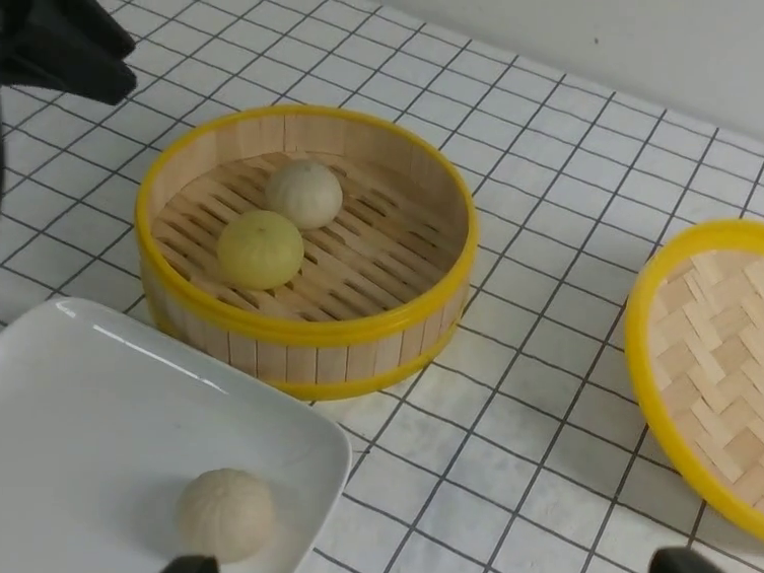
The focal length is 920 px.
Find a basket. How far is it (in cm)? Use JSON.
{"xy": [332, 336], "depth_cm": 54.2}
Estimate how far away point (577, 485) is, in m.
0.561
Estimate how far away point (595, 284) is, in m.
0.679
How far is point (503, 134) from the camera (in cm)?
79.1
